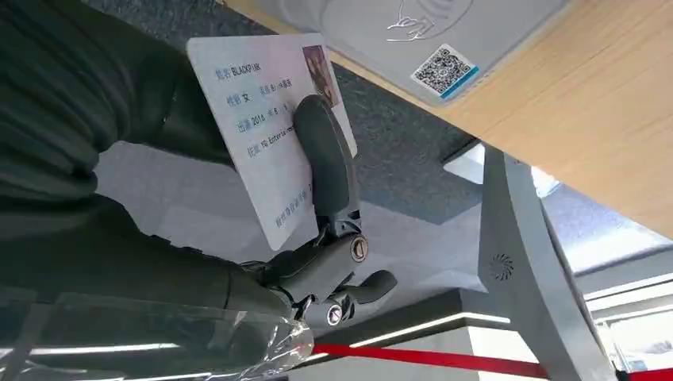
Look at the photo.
Work out which of point (x=542, y=269) and point (x=448, y=239) is closer to the camera. Reply in plain English. -> Should be point (x=542, y=269).
Work out which of point (x=490, y=18) and point (x=451, y=324) is closer to the camera. Reply in plain English. -> Should be point (x=490, y=18).
Work out which of point (x=562, y=118) and point (x=439, y=179) is closer to the camera. Reply in plain English. -> Should be point (x=562, y=118).
At what distance from the camera does point (x=193, y=233) appear, in m? Roughly is fine. Reply in plain English. -> It's 1.8 meters away.
How long would a straight line from point (x=542, y=269) to point (x=490, y=18) be, in m? Roughly is fine. Reply in plain English. -> About 1.2 meters.
What distance is there between point (x=451, y=324) and point (x=439, y=179), in m? Roughly is fine. Reply in plain English. -> About 1.9 meters.
If I drew a straight line from point (x=562, y=118) to point (x=448, y=239), how long would it be, in m? Roughly is fine. Reply in plain English. -> 2.0 meters
